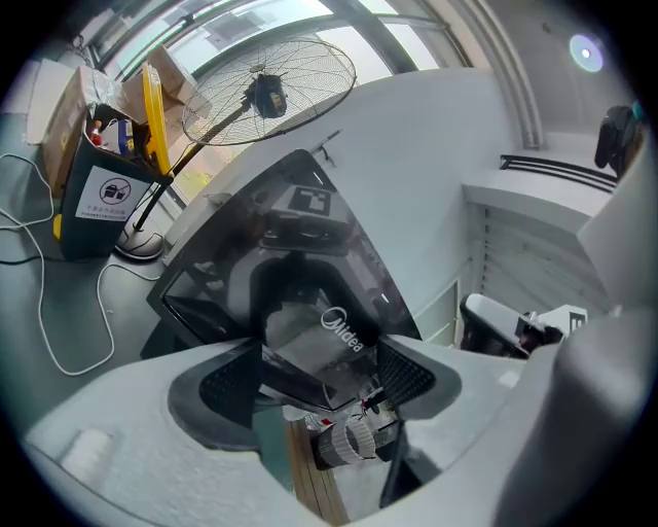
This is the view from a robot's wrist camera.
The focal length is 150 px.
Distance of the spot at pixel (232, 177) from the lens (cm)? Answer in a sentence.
In this image, the depth of the spot at pixel (232, 177) is roughly 78 centimetres.
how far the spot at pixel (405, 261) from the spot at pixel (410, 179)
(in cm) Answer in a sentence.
In the real scene, the spot at pixel (405, 261) and the spot at pixel (410, 179) are separated by 76 centimetres, point to point.
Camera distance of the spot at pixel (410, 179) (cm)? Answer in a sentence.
Looking through the camera, the spot at pixel (410, 179) is about 110 centimetres away.
